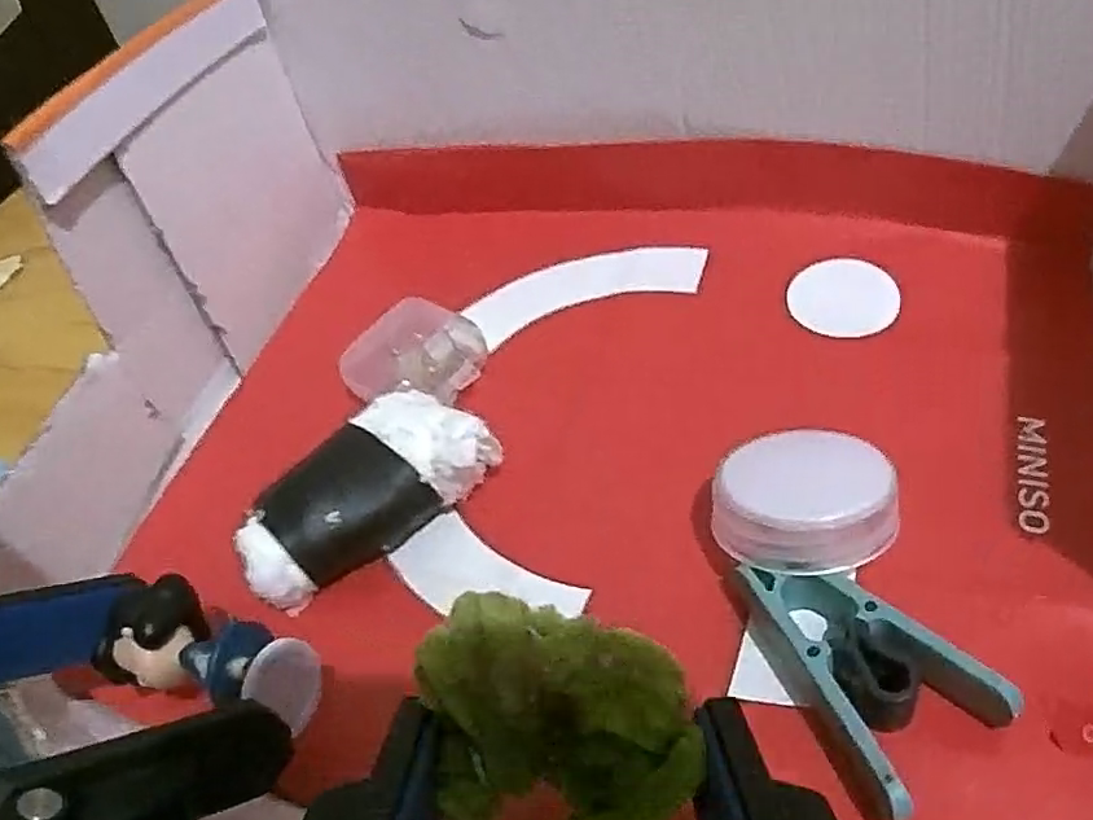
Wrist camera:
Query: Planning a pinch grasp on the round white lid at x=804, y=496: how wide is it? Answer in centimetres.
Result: 3.8 cm.
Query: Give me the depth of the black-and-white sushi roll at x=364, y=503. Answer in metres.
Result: 0.178 m.
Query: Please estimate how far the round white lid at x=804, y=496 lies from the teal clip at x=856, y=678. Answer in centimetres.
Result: 3.7 cm.
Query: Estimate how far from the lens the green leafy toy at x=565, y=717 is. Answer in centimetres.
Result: 10.2 cm.
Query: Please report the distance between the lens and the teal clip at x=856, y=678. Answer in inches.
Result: 5.2 in.
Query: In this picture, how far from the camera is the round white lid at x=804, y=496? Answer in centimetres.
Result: 15.0 cm.
